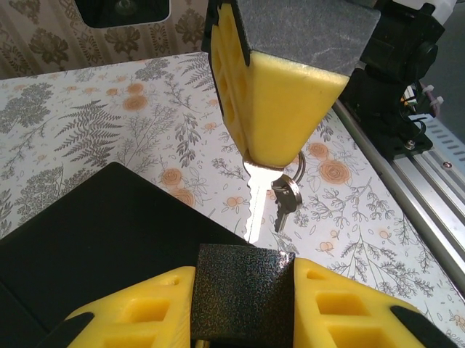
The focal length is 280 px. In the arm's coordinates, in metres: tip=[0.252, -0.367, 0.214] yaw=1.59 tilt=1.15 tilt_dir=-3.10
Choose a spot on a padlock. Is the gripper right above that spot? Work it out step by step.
Padlock: pixel (243, 290)
Where the gripper would land: (240, 277)
Offset right in the picture ~ 0.001 m
Offset up in the picture ~ -0.006 m
Picture right, in the arm's axes = (cos(yaw), sin(yaw)) = (cos(1.59), sin(1.59)) = (-0.019, 1.000)
Picture up, in the arm's axes = (-sin(yaw), cos(yaw)) = (-1.000, -0.019)
Move = offset right * picture right + offset up * picture up = 0.001 * (-0.019, 1.000) + (-0.006) * (-1.000, -0.019) = (0.006, 0.001) m
Goal = tip + move = (0.252, -0.367) + (0.006, 0.001) = (0.258, -0.366) m
Distance to move = sqrt(0.006**2 + 0.001**2) = 0.006 m
Lined up (within 0.02 m)? 0.006 < 0.02, so yes
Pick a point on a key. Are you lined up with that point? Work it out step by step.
Key: pixel (253, 206)
Where the gripper would land: (240, 277)
Offset right in the picture ~ 0.005 m
Offset up in the picture ~ 0.021 m
Picture right, in the arm's axes = (cos(yaw), sin(yaw)) = (cos(1.59), sin(1.59)) = (-0.019, 1.000)
Picture up, in the arm's axes = (-sin(yaw), cos(yaw)) = (-1.000, -0.019)
Move = offset right * picture right + offset up * picture up = 0.005 * (-0.019, 1.000) + 0.021 * (-1.000, -0.019) = (-0.021, 0.005) m
Goal = tip + move = (0.252, -0.367) + (-0.021, 0.005) = (0.231, -0.362) m
Distance to move = sqrt((-0.021)**2 + 0.005**2) = 0.022 m
Lined up (within 0.02 m)? 0.022 >= 0.02, so no
